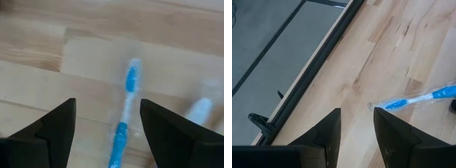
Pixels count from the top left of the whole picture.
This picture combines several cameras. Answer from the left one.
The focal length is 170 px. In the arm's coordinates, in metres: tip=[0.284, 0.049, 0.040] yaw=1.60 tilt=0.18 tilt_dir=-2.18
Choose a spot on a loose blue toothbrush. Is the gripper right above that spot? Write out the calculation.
Loose blue toothbrush: at (125, 112)
Where the gripper would land: (111, 82)
Error right in the image ≈ 0.015 m
Error up in the image ≈ -0.030 m
Image right, in the arm's axes = (cos(yaw), sin(yaw)) = (cos(1.60), sin(1.60)) = (-0.029, 1.000)
Image up, in the arm's axes = (-sin(yaw), cos(yaw)) = (-1.000, -0.029)
Move = error right * image right + error up * image up = 0.015 * (-0.029, 1.000) + (-0.030) * (-1.000, -0.029) = (0.030, 0.016) m
Goal = tip + move = (0.284, 0.049) + (0.030, 0.016) = (0.314, 0.065) m
Length of the move = sqrt(0.030^2 + 0.016^2) = 0.034 m
Lined up (within 0.02 m)? 0.034 >= 0.02, so no
